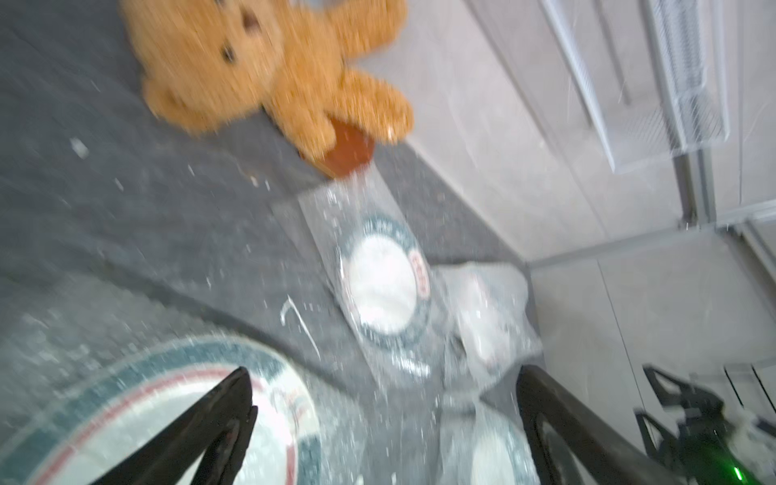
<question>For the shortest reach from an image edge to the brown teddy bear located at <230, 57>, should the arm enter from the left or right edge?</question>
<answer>left</answer>
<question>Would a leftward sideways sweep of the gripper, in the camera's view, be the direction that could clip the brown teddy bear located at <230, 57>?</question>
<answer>yes</answer>
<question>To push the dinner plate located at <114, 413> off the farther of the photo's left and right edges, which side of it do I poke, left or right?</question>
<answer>left</answer>
